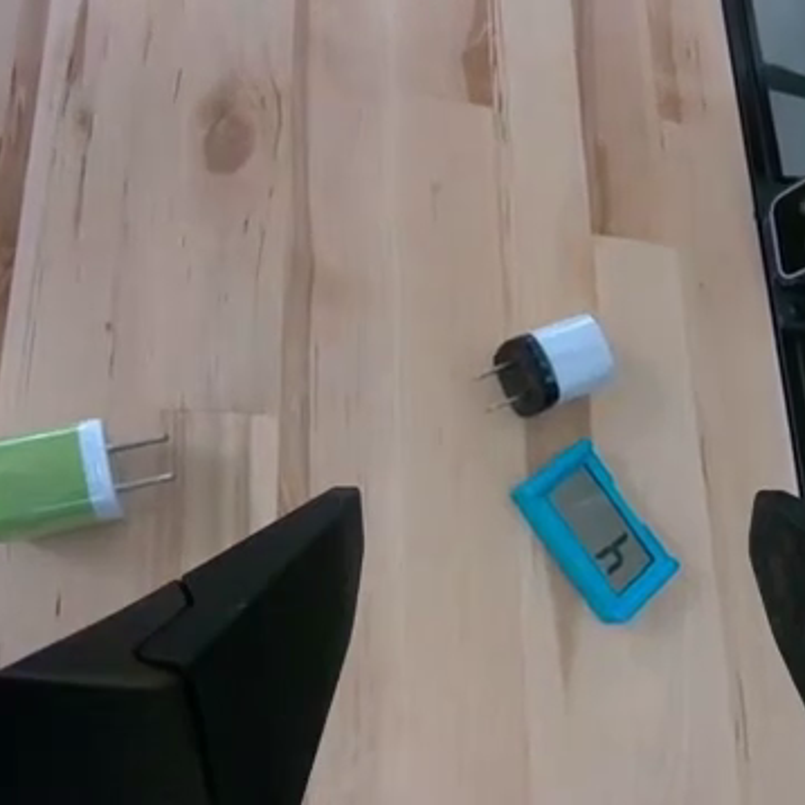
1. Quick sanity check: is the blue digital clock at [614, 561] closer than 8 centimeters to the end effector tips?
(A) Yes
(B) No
B
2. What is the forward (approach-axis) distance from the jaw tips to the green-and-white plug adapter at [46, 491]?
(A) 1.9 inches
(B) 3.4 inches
B
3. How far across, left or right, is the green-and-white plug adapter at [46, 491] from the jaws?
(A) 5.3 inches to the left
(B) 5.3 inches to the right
A
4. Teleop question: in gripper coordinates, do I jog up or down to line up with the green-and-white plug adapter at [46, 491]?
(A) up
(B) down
B
